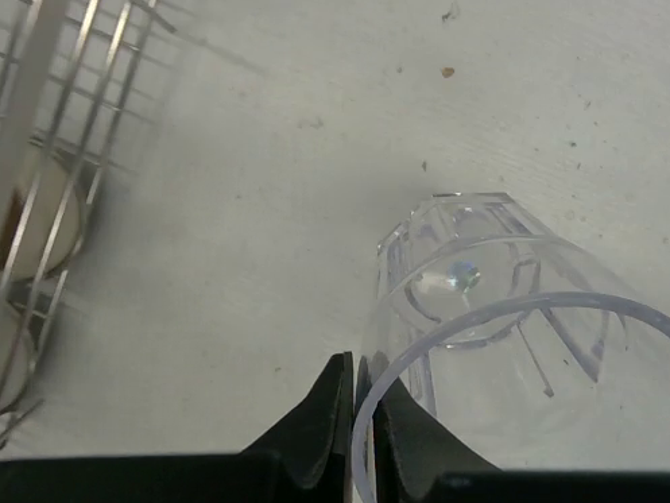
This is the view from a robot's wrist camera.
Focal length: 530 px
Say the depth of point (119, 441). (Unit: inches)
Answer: 12.5 inches
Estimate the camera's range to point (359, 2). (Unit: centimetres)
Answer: 25.8 centimetres
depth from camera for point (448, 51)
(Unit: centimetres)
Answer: 25.3 centimetres
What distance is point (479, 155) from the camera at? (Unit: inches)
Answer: 10.1 inches
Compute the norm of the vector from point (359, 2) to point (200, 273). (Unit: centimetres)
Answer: 16.0 centimetres
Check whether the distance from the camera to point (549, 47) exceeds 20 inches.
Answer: no
